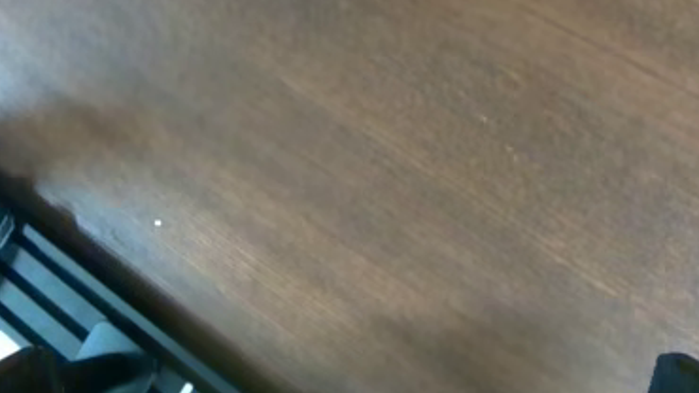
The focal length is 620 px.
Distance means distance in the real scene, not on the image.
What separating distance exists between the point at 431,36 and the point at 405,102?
0.040 meters

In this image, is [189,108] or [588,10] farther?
[189,108]

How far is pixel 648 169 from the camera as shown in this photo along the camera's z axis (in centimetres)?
30.5

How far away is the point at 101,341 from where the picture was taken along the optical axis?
34.0 centimetres

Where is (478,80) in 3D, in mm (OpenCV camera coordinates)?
(71, -63, 330)

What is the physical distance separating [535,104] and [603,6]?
6.4 cm

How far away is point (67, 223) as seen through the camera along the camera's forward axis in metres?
0.383

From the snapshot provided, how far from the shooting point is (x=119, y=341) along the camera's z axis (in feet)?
1.116

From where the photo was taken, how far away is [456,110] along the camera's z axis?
33.1 cm

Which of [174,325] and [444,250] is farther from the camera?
[174,325]

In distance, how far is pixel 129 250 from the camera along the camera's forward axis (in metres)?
0.371

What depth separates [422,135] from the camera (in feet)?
1.097

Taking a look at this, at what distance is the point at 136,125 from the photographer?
1.241ft

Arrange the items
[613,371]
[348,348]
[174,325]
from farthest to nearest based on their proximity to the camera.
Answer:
[174,325] > [348,348] > [613,371]

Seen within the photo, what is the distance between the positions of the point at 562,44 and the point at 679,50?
2.27 inches

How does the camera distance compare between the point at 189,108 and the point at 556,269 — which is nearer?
the point at 556,269

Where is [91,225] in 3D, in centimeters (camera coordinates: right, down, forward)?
(-15.8, 1.8, 37.9)

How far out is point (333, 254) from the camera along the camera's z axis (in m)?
0.340

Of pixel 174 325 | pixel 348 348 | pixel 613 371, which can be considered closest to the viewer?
pixel 613 371

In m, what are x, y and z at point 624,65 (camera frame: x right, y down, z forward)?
(0.143, -0.068, 0.312)

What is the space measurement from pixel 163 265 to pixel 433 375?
166 mm

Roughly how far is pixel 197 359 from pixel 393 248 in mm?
122

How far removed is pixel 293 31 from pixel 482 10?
0.362 ft
